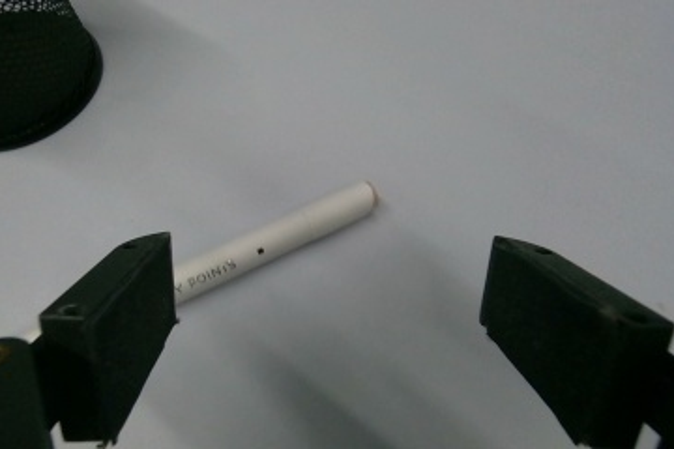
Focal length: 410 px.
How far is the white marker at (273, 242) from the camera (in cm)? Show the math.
Real size ≈ 1.1 cm
Edges: (266, 226), (279, 255)
Apparent size = √((279 - 266)² + (255 - 226)²) = 32 px
Depth = focal length × real size / apparent size = 410 × 1.1 / 32 = 14.1 cm
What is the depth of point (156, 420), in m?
0.130
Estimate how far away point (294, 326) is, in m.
0.140
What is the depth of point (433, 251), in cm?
14.9
